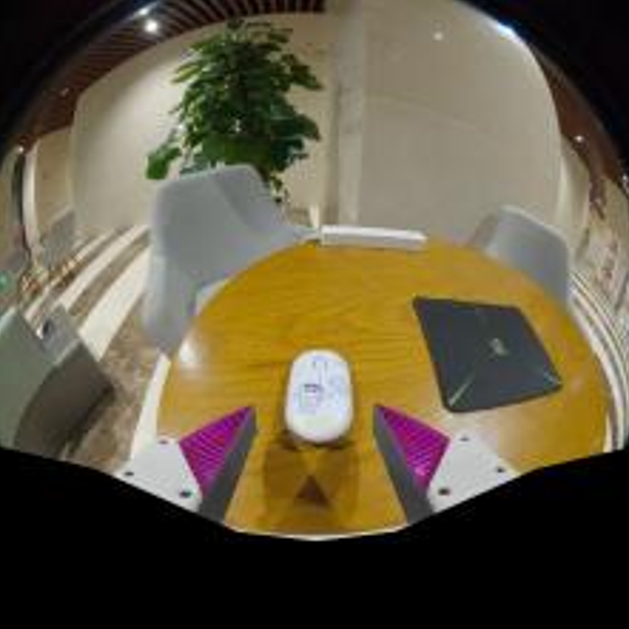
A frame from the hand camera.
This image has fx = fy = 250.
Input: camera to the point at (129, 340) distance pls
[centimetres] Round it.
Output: In camera coordinates, the point at (129, 340) has a depth of 129 centimetres.
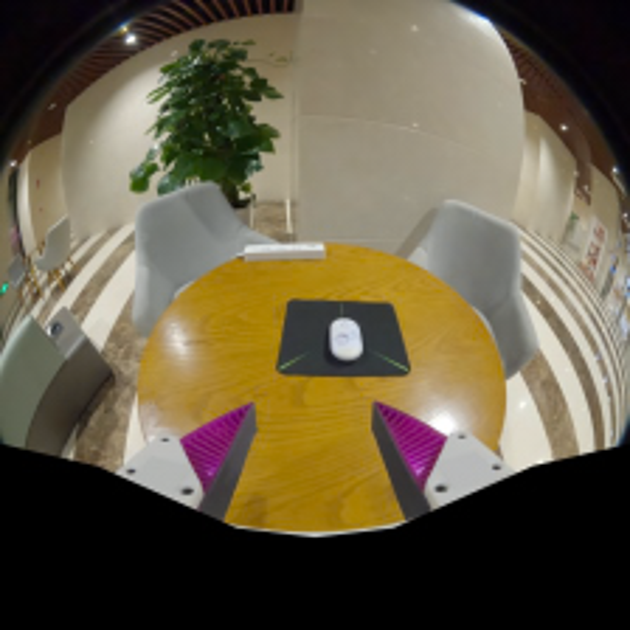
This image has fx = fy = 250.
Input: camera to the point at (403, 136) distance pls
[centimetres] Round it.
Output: In camera coordinates, the point at (403, 136) has a depth of 84 centimetres.
